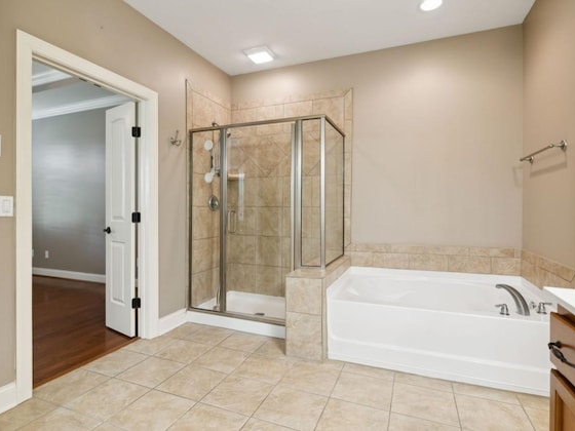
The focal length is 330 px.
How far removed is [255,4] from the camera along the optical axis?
2.56 metres

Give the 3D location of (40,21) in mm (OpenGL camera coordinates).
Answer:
(-1465, 1153, -1894)

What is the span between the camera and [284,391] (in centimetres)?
202

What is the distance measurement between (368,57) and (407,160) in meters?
1.13

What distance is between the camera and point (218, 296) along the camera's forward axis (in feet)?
10.4

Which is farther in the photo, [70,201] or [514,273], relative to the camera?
[70,201]

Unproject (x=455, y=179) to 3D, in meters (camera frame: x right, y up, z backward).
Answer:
(1.56, 0.34, -3.12)

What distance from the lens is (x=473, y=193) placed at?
3073mm

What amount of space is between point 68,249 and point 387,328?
16.3ft

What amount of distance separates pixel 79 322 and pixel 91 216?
226 cm

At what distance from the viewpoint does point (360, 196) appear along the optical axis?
11.2 feet

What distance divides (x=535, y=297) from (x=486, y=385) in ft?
3.18

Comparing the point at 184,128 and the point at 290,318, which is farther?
the point at 184,128

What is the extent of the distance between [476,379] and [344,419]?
972mm

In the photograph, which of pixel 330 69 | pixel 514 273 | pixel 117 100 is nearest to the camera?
pixel 514 273

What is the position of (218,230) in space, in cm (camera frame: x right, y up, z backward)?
(-69, -15, -321)

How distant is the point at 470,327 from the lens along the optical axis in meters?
2.16

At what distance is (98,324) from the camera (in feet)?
10.1

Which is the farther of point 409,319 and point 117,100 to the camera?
point 117,100

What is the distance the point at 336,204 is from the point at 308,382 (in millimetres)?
1617

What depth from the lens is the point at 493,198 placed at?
302 cm

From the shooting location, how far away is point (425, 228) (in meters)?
3.22

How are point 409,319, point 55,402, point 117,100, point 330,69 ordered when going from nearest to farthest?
point 55,402 → point 409,319 → point 330,69 → point 117,100
